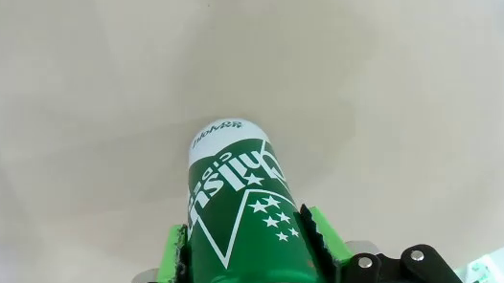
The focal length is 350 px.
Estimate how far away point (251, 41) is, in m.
0.20
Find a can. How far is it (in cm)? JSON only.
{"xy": [257, 279], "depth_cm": 9.6}
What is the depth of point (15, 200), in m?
0.24
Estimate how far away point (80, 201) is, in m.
0.24
